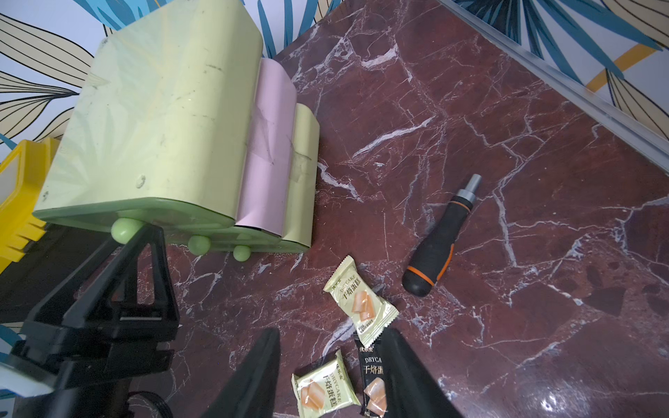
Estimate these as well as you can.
[request] What advance is still needed to bring the fingertips level with the black packet at x=373, y=383 (millimeters)?
[reply] 88 mm
[request] Compared with the jaws, is the black packet at x=373, y=383 on the left or the right?
[reply] right
[request] Does the robot need to move its hand up or down, as its camera sees things, to point at the black packet at x=373, y=383?
[reply] down
[request] Lateral offset, tool tip to the black screwdriver at x=434, y=249 (millimeters)?
[reply] 115 mm to the right
[request] From the fingertips, how far forward (along the gripper axis) is the black screwdriver at x=434, y=249 (millimeters)?
[reply] 151 mm
